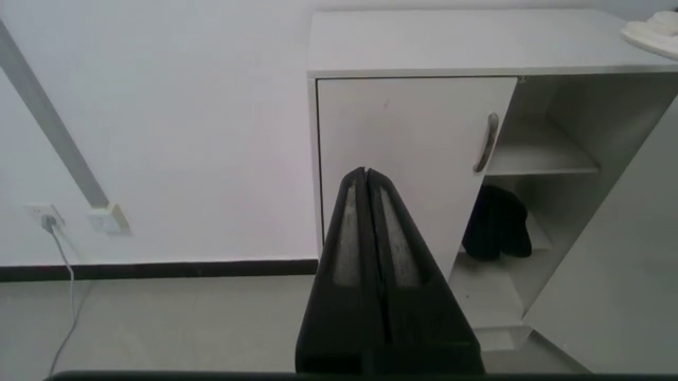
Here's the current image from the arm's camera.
Identify the one closer to the camera: the spot at (73, 102) or the spot at (209, 289). Format: JSON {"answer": "spot at (73, 102)"}
How far does the spot at (86, 148) lie from the point of view of this shot? [metres] Format: JSON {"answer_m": 0.771}
Is it the spot at (354, 70) or the spot at (58, 273) that's farther from the camera? Format: JSON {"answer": "spot at (58, 273)"}
The spot at (207, 149) is how far from the camera? [metres] Format: JSON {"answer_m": 0.781}
Any idea how far the spot at (354, 70) is from the spot at (209, 289)? [metres] Format: JSON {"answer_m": 0.868}
Guess how far the spot at (71, 123) is from the lens. [metres] Format: JSON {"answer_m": 0.731}
Not the pixel distance, the real one: how far is the spot at (73, 102) from the spot at (71, 123)? [metres] Format: JSON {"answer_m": 0.054}
Can you measure the spot at (207, 149) to the spot at (58, 273)? [metres] Format: JSON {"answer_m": 0.693}
